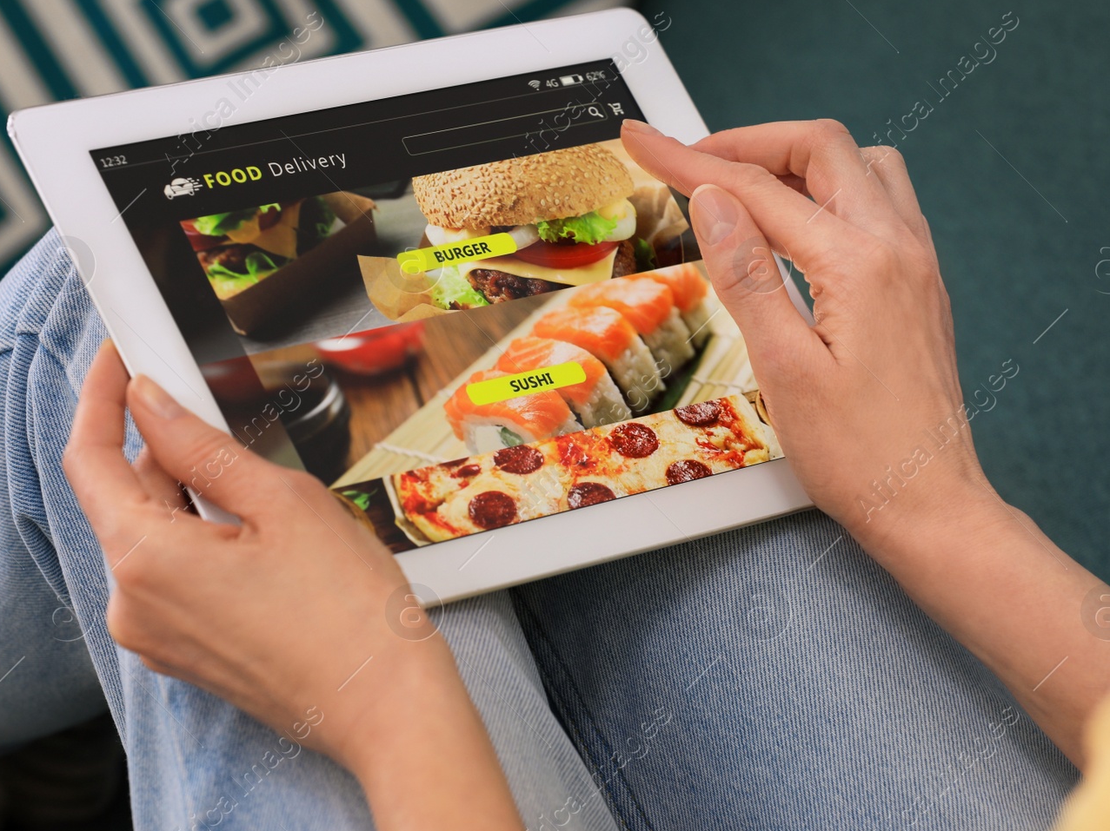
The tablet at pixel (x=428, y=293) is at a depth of 38.4 cm.
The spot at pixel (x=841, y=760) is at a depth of 37.7 cm.
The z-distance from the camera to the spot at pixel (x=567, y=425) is 38.1 cm.
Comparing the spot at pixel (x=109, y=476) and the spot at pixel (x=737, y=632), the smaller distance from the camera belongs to the spot at pixel (x=109, y=476).
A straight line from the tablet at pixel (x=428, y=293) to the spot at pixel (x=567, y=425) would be 6.1 cm long.
